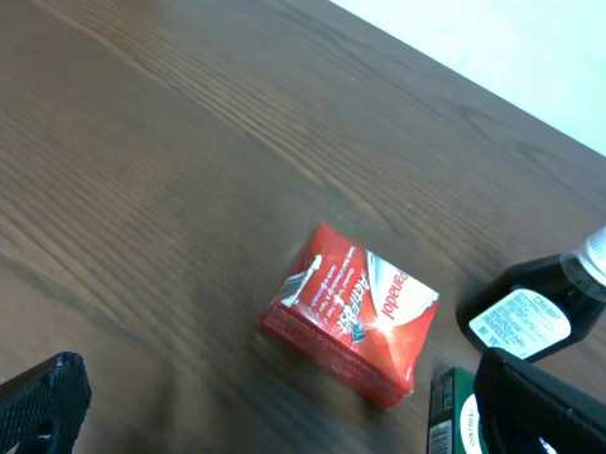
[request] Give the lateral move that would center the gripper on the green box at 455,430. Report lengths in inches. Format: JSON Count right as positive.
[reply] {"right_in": 4}
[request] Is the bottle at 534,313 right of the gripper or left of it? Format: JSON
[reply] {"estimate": "right"}
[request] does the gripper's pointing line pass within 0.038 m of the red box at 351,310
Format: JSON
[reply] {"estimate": false}
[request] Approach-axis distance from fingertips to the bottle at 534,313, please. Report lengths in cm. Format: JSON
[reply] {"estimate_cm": 12}
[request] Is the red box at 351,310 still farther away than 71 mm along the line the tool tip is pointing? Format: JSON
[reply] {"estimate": true}
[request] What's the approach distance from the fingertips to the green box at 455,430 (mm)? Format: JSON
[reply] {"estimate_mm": 68}
